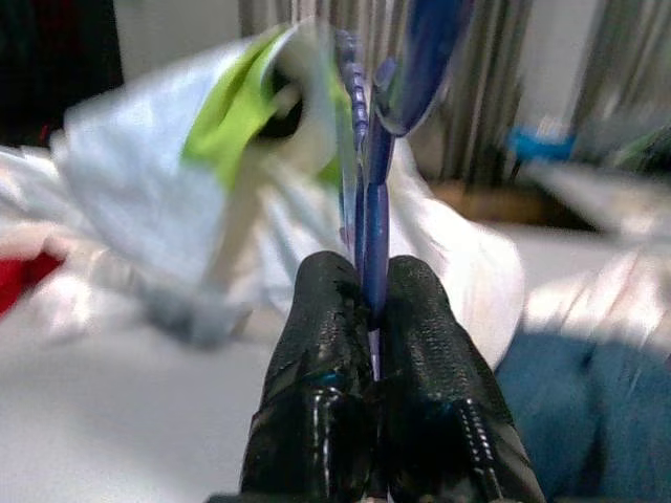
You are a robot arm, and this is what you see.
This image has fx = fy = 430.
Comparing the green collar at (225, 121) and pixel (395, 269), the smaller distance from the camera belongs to pixel (395, 269).
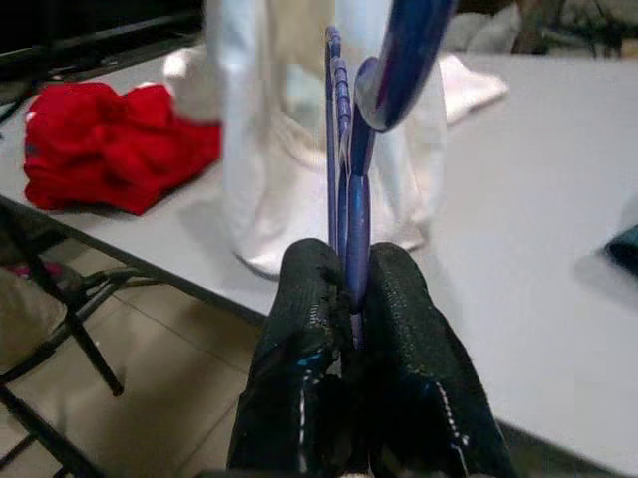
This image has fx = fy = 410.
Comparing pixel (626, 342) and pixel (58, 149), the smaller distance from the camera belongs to pixel (626, 342).
